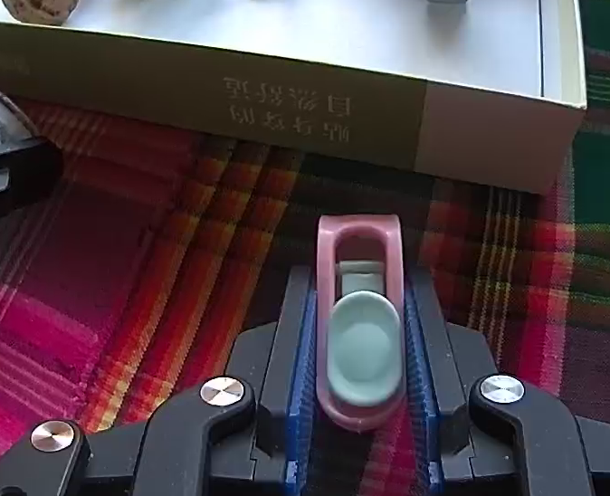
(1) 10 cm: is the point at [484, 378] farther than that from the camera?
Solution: No
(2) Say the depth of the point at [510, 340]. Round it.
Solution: About 12 cm
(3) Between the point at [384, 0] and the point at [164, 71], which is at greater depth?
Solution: The point at [384, 0]
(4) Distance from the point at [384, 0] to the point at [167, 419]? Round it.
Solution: About 16 cm
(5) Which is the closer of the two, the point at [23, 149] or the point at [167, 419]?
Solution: The point at [167, 419]
